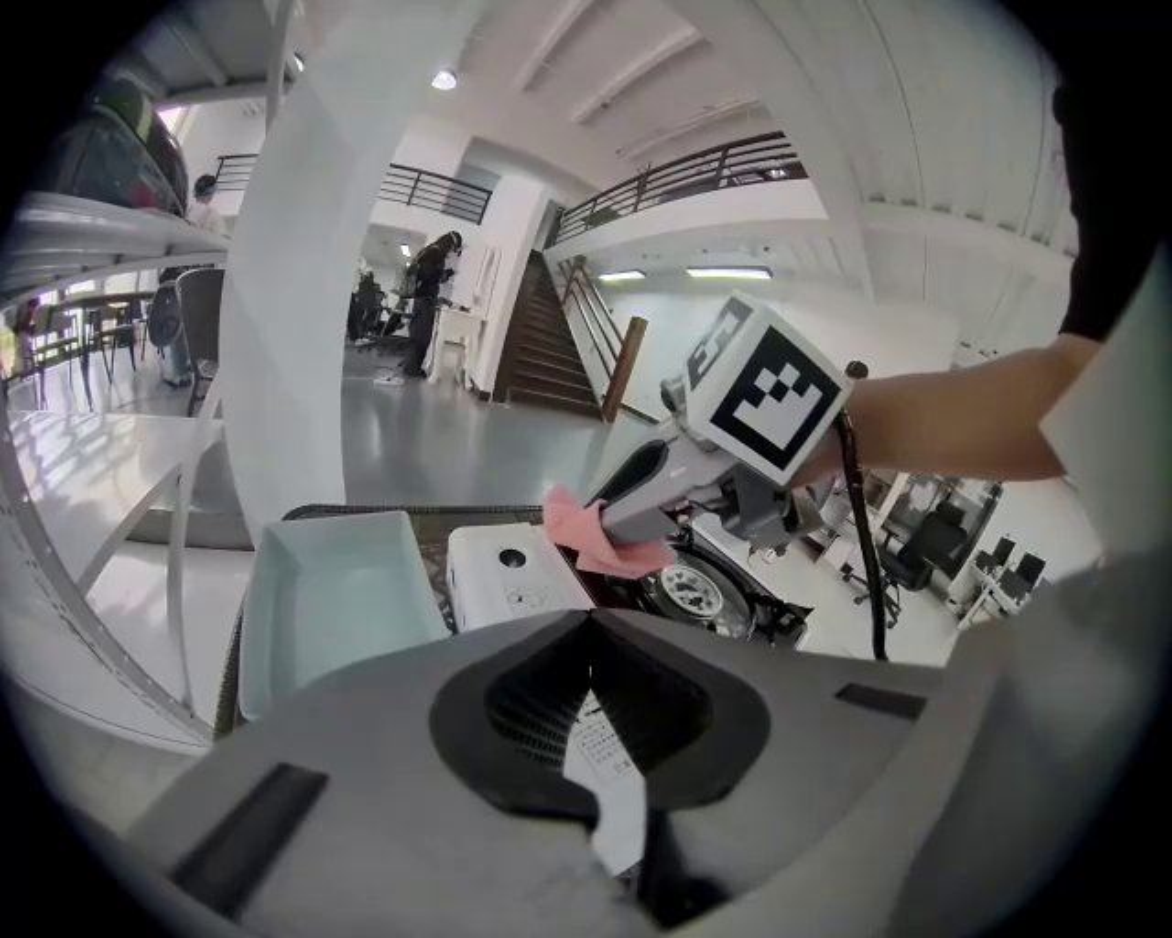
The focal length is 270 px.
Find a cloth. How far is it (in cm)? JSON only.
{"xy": [575, 530], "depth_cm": 20.3}
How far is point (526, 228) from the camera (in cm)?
191.0
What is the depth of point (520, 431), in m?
2.175
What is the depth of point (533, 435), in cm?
220.0
